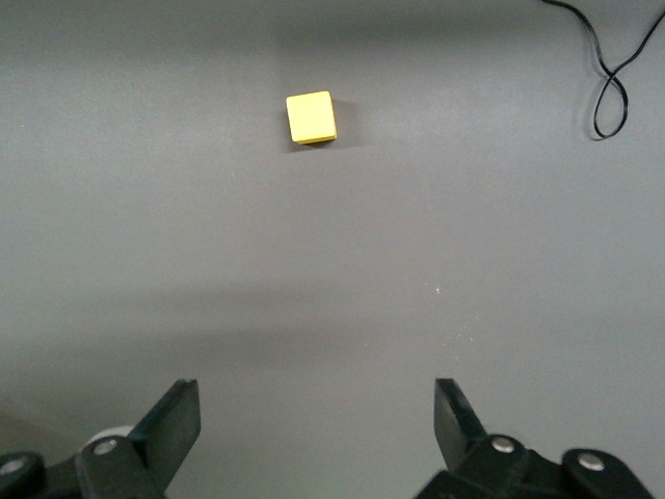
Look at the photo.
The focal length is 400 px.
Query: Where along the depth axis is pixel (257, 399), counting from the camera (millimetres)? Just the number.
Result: 582
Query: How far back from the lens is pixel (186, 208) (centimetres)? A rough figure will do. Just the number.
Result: 53
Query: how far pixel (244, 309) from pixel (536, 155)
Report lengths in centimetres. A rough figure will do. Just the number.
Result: 43
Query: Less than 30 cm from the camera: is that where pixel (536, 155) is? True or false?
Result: false
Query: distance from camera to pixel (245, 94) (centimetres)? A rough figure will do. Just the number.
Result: 50
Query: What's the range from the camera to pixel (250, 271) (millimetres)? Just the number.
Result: 546
